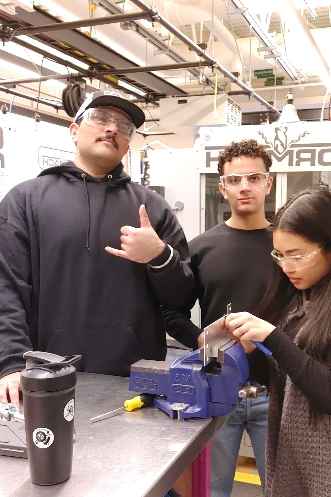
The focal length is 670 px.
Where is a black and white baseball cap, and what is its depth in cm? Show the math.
Location: (112, 102)
Endpoints: (85, 99), (144, 114)
Size in the image = √((144 − 85)² + (114 − 99)²) = 61 px
Real size ≈ 17.1 cm
Depth = focal length × real size ÷ size in the image = 670 × 17.1 ÷ 61 = 187.8 cm
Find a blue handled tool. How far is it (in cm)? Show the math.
Location: (253, 342)
Endpoints: (227, 304), (269, 356)
Size in the image = √((269 − 227)² + (356 − 304)²) = 67 px
Real size ≈ 15.6 cm
Depth = focal length × real size ÷ size in the image = 670 × 15.6 ÷ 67 = 156.0 cm
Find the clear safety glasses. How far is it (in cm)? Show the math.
Location: (108, 119)
Endpoints: (84, 112), (135, 131)
Size in the image = √((135 − 84)² + (131 − 112)²) = 54 px
Real size ≈ 15.5 cm
Depth = focal length × real size ÷ size in the image = 670 × 15.5 ÷ 54 = 192.3 cm
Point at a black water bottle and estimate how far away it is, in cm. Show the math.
Location: (49, 415)
Endpoints: (47, 352), (50, 484)
Size in the image = √((50 − 47)² + (484 − 352)²) = 132 px
Real size ≈ 25.0 cm
Depth = focal length × real size ÷ size in the image = 670 × 25.0 ÷ 132 = 126.9 cm
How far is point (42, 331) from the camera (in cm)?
178.3
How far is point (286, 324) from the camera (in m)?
1.708
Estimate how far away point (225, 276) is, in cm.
198.8
